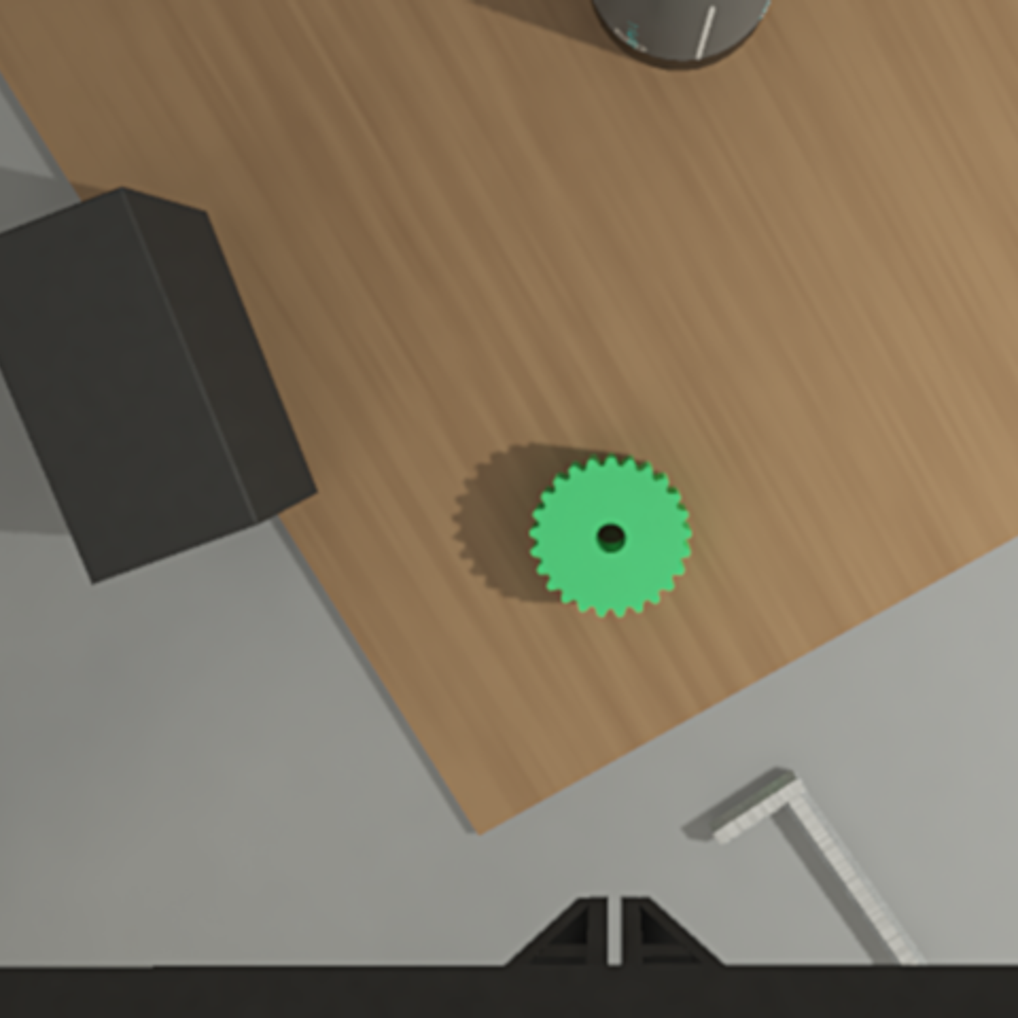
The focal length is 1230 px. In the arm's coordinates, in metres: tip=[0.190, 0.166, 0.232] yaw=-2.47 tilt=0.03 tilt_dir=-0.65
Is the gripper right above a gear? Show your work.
Gear: pixel (618, 563)
Where the gripper would land: (617, 528)
Gap right in the image ~ 0.000 m
Gap up in the image ~ -0.006 m
Image right, in the arm's axes = (cos(yaw), sin(yaw)) = (cos(-2.47), sin(-2.47)) = (-0.783, -0.622)
Image up, in the arm's axes = (-sin(yaw), cos(yaw)) = (0.622, -0.783)
Move = gap right * image right + gap up * image up = 0.000 * (-0.783, -0.622) + (-0.006) * (0.622, -0.783) = (-0.004, 0.005) m
New position = tip + move = (0.190, 0.166) + (-0.004, 0.005) = (0.186, 0.171) m
Distance to move = sqrt((-0.004)**2 + 0.005**2) = 0.006 m
Lined up (within 0.02 m)? 0.006 < 0.02, so yes
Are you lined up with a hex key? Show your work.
Hex key: pixel (828, 851)
Where the gripper would land: (617, 528)
Gap right in the image ~ 0.064 m
Gap up in the image ~ -0.099 m
Image right, in the arm's axes = (cos(yaw), sin(yaw)) = (cos(-2.47), sin(-2.47)) = (-0.783, -0.622)
Image up, in the arm's axes = (-sin(yaw), cos(yaw)) = (0.622, -0.783)
Move = gap right * image right + gap up * image up = 0.064 * (-0.783, -0.622) + (-0.099) * (0.622, -0.783) = (-0.112, 0.038) m
New position = tip + move = (0.190, 0.166) + (-0.112, 0.038) = (0.078, 0.204) m
Distance to move = sqrt((-0.112)**2 + 0.038**2) = 0.118 m
Lined up (within 0.02 m)? 0.118 >= 0.02, so no
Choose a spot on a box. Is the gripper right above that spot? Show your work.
Box: pixel (136, 376)
Where the gripper would land: (617, 528)
Gap right in the image ~ -0.117 m
Gap up in the image ~ 0.049 m
Image right, in the arm's axes = (cos(yaw), sin(yaw)) = (cos(-2.47), sin(-2.47)) = (-0.783, -0.622)
Image up, in the arm's axes = (-sin(yaw), cos(yaw)) = (0.622, -0.783)
Move = gap right * image right + gap up * image up = -0.117 * (-0.783, -0.622) + 0.049 * (0.622, -0.783) = (0.122, 0.034) m
New position = tip + move = (0.190, 0.166) + (0.122, 0.034) = (0.312, 0.200) m
Distance to move = sqrt(0.122**2 + 0.034**2) = 0.127 m
Lined up (within 0.02 m)? 0.127 >= 0.02, so no
